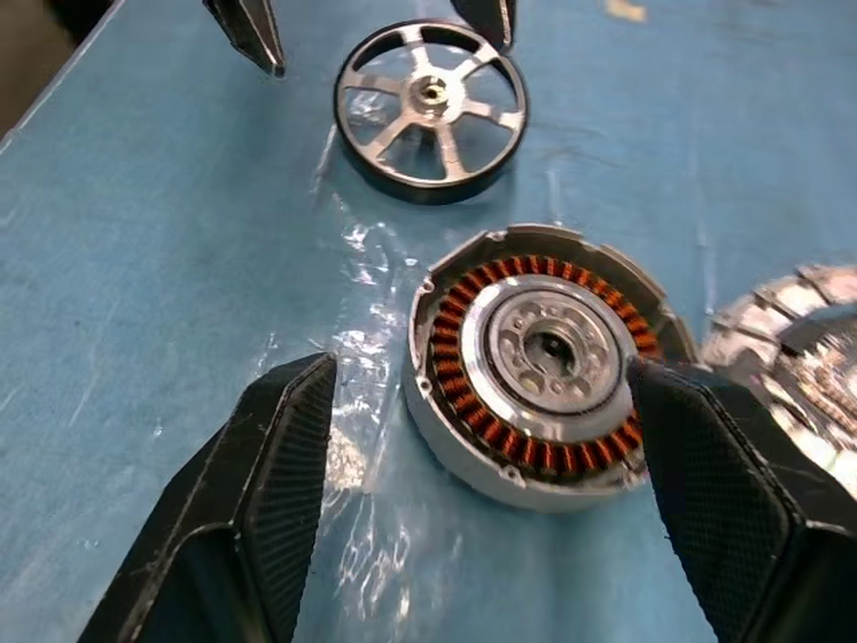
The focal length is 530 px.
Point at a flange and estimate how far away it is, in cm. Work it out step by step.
Position in the image: (435, 97)
Opposite edges: (349, 54), (504, 165)
Apparent size = √((504 - 349)² + (165 - 54)²) = 191 px
Physical size ≈ 7.8 cm
Distance = focal length · physical size / apparent size = 530 · 7.8 / 191 = 21.6 cm
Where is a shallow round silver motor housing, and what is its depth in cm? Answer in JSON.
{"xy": [530, 318], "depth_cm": 16.7}
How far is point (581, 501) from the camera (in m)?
0.142
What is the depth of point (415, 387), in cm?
15.4
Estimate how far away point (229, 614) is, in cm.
6.3
